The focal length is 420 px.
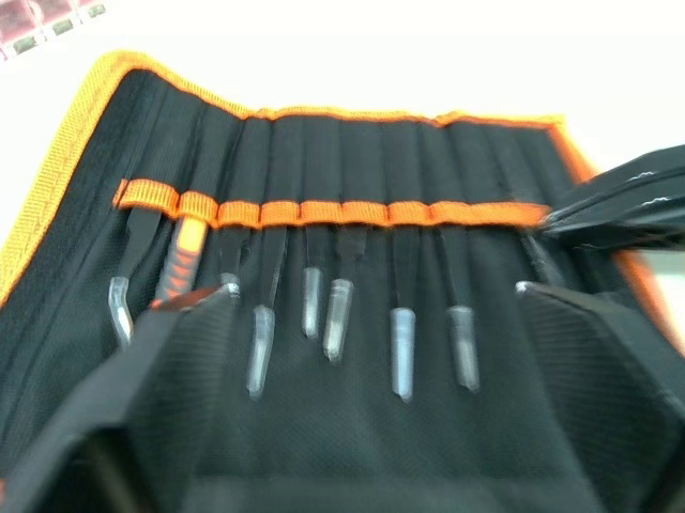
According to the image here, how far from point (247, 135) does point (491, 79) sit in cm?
13.6

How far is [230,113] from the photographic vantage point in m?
0.188

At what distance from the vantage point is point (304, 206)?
0.516ft

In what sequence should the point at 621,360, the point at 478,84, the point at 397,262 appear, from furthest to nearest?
the point at 478,84 > the point at 397,262 > the point at 621,360

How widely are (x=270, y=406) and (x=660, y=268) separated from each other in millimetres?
148

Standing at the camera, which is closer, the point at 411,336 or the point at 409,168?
the point at 411,336

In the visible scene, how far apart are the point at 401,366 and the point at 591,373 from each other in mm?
62

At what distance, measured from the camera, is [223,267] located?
0.142m

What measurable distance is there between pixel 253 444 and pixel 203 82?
16.7 centimetres

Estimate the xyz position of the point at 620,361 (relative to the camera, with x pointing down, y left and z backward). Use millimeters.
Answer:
(17, -44, -66)

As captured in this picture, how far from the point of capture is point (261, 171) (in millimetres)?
168

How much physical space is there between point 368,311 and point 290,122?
0.096 meters

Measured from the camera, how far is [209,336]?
84 mm

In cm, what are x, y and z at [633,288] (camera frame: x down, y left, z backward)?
(1.1, -10.3, -14.7)

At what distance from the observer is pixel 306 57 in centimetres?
22.8

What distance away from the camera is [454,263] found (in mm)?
149

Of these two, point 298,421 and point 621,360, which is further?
point 298,421

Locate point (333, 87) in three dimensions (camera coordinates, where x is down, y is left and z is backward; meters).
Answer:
(-0.084, 0.004, -0.209)

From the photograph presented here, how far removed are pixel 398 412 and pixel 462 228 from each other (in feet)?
0.239

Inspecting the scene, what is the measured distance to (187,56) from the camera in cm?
21.9

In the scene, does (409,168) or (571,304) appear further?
(409,168)

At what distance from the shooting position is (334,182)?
0.167m

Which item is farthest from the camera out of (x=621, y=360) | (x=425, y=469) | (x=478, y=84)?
(x=478, y=84)
